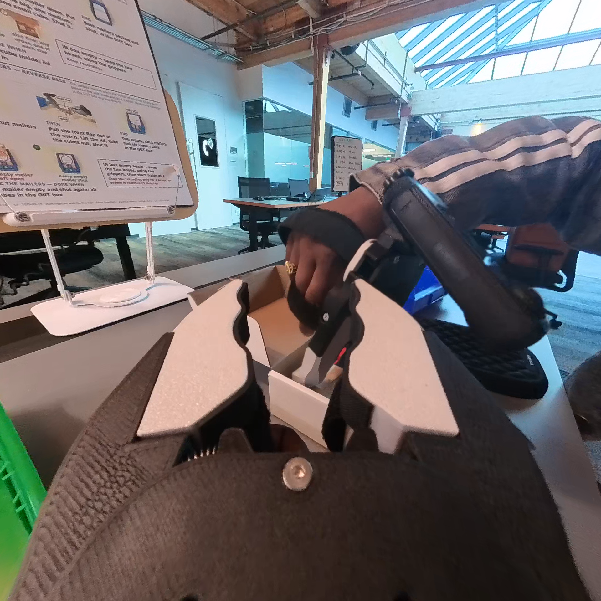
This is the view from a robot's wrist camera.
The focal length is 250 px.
- What distance separates point (509, 409) from the camera? Roughly is fine.
- Roughly 0.27 meters.
- What distance separates point (13, 263) from the camera? Roughly is fine.
- Roughly 1.40 meters.
- What distance separates point (333, 241) from the camera? Roughly is fine.
- Roughly 0.18 meters.
- What distance separates point (64, 9) from the camera? Roughly is fine.
- Roughly 0.35 meters.
